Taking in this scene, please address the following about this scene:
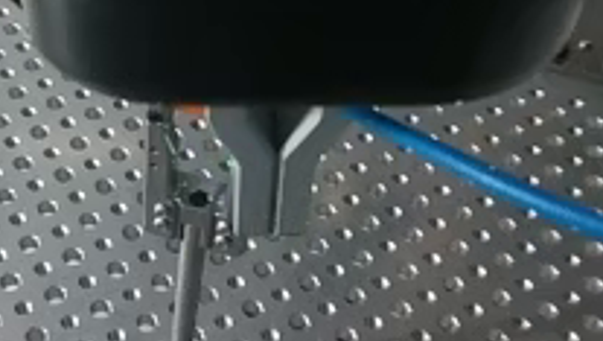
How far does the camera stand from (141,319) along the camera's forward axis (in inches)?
14.26

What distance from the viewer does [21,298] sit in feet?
1.17

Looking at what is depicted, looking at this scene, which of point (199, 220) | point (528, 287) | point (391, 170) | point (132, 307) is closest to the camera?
point (199, 220)

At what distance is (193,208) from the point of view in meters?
0.25

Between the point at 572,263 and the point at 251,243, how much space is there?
5.75 inches

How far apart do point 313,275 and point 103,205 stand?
98 millimetres

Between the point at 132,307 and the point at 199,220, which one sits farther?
the point at 132,307

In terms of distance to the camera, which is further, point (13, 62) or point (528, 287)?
point (13, 62)

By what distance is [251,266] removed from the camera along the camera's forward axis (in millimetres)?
384

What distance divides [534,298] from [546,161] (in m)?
0.08

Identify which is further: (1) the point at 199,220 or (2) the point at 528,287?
(2) the point at 528,287

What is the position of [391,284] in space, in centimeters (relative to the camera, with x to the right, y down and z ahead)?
(3.9, 4.9, 39.0)

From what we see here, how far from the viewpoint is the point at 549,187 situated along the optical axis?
1.438 ft

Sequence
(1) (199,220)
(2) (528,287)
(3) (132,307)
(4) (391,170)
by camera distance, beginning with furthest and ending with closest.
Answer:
(4) (391,170), (2) (528,287), (3) (132,307), (1) (199,220)

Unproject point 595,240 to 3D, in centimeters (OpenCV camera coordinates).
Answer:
(13.3, 3.2, 42.3)

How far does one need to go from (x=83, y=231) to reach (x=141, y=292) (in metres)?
0.04

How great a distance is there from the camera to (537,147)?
0.45m

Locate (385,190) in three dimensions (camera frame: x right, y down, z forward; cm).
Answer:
(3.9, 1.0, 42.3)

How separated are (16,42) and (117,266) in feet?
0.47

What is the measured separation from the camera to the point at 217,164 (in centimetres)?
41.5

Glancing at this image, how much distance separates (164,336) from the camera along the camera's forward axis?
35.7 centimetres

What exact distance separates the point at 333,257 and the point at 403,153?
0.241 feet

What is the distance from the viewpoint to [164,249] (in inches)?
15.03
